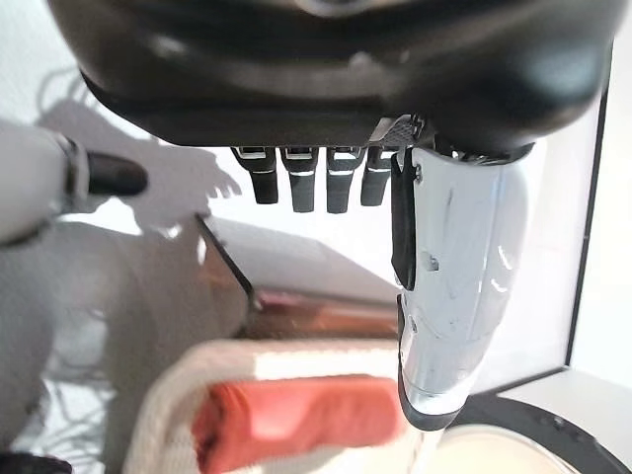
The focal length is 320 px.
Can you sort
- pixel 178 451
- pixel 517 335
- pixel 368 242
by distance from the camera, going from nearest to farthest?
pixel 178 451 < pixel 368 242 < pixel 517 335

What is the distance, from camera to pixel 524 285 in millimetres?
1201

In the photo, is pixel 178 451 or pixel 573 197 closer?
pixel 178 451

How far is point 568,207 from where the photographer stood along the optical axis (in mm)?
1283

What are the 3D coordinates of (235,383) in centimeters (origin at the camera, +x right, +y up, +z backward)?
(-7.1, -12.0, -25.5)

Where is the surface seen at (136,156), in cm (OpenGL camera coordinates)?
(-31.6, 12.9, -54.0)

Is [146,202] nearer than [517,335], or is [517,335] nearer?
[146,202]

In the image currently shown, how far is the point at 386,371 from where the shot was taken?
1.117 ft

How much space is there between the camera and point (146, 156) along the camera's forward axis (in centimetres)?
54.6

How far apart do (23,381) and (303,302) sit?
18.75 inches

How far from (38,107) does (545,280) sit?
1.565m

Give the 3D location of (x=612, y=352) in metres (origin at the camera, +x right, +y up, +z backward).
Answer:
(1.131, -0.467, -1.245)

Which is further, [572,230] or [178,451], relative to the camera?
[572,230]

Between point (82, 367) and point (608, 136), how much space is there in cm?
179.3

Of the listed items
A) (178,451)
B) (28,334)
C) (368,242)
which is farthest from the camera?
(368,242)

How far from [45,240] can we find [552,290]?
62.22 inches

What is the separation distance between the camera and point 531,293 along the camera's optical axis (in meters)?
1.226

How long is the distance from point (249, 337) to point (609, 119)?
163.4 cm

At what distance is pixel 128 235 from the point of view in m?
0.538

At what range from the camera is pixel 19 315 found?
46.6 cm

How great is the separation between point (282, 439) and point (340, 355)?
83 millimetres

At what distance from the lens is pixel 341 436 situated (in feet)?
1.004

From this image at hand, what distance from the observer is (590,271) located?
131.7 cm
